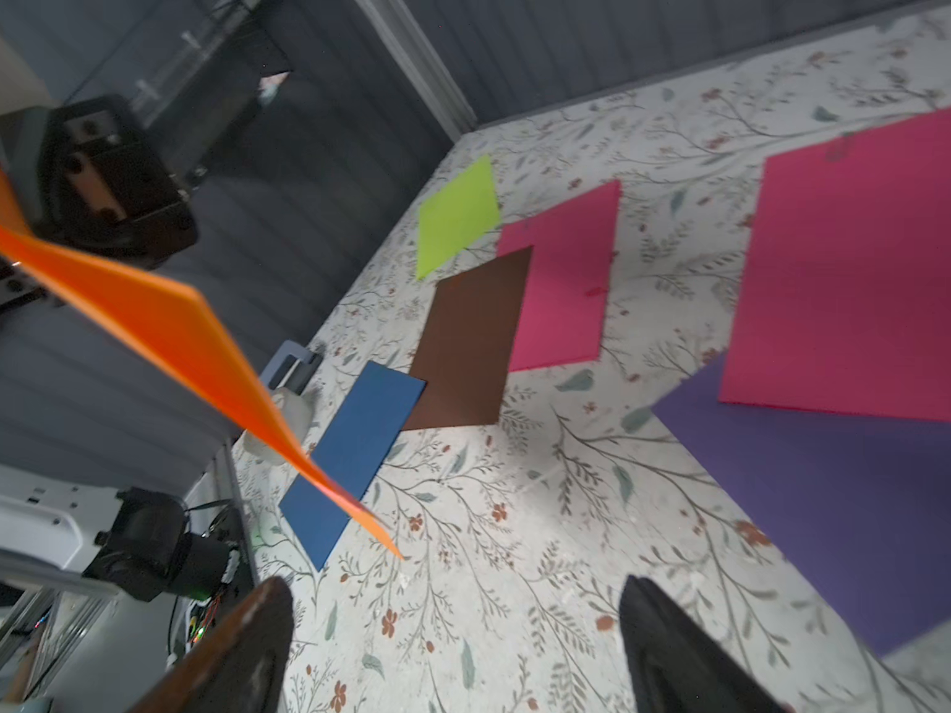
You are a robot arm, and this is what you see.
**Question:** Give the two-axis move, ignoring depth, that centers the gripper on the pink sheet at 906,295. Give it in centimetres. Return JSON. Use signs: + is right and down.
**Answer:** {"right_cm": 24.0, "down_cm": -1.9}

**Question:** Along the direction of approach, how far does the pink sheet at 906,295 lie ahead of the tips, in centimetres? Return JSON.
**Answer:** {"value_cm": 15.6}

**Question:** What's the z-distance of the brown sheet at 464,349 from the camera, in centimetres? Return JSON.
**Answer:** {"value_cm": 45.4}

